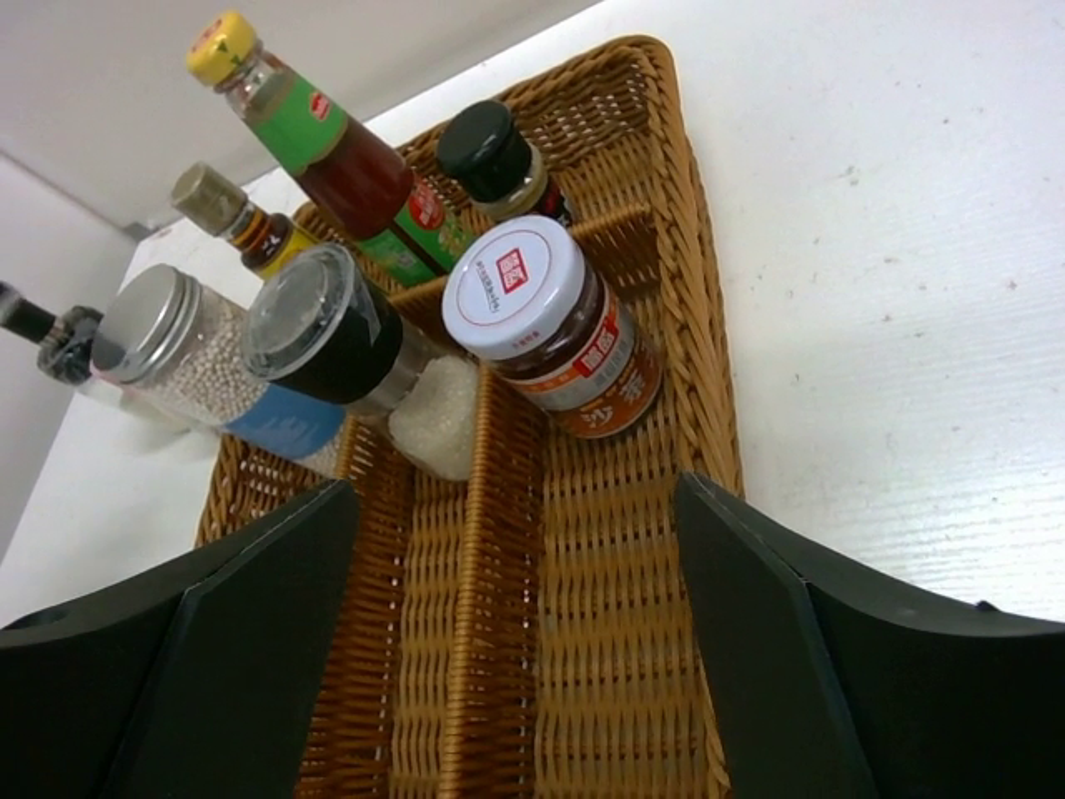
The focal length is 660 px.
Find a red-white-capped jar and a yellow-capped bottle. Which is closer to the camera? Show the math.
Red-white-capped jar: pixel (526, 307), depth ≈ 24.4 cm
Yellow-capped bottle: pixel (356, 178), depth ≈ 32.0 cm
Compare the depths: 24.4 < 32.0
Closer: red-white-capped jar
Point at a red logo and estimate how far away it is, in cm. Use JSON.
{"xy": [511, 267], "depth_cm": 25.8}
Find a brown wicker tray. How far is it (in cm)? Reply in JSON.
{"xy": [516, 656], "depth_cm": 27.6}
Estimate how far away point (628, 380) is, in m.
0.284
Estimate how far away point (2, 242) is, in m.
0.719
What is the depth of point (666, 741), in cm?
24.6
